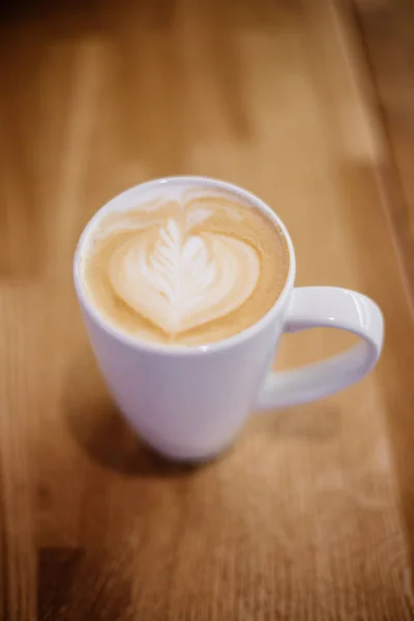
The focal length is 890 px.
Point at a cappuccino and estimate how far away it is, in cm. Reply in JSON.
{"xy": [183, 265], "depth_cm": 37.6}
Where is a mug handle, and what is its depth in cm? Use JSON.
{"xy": [334, 366], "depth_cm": 39.2}
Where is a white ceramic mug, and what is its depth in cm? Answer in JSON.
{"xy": [226, 366], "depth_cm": 34.5}
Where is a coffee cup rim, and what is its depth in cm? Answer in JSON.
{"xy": [184, 349], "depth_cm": 33.5}
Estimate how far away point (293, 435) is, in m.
0.423
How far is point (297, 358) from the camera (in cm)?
45.0
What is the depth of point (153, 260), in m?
0.373
